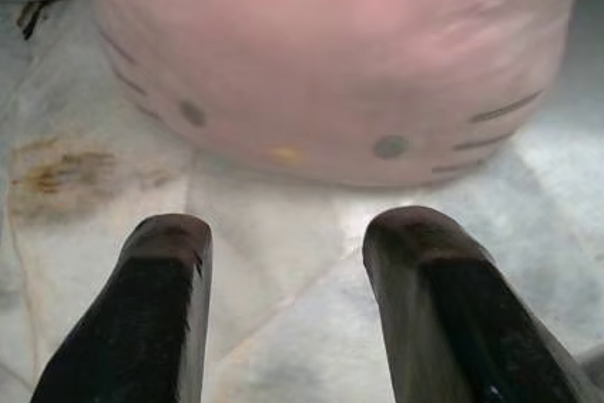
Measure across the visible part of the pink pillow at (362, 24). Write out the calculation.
Real size ≈ 38.6 cm
Opposite edges: (100, 24), (567, 24)
Apparent size = 567 - 100 = 467 px
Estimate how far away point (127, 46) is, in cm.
50.6
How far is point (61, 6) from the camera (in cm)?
80.6
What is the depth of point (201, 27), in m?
0.45
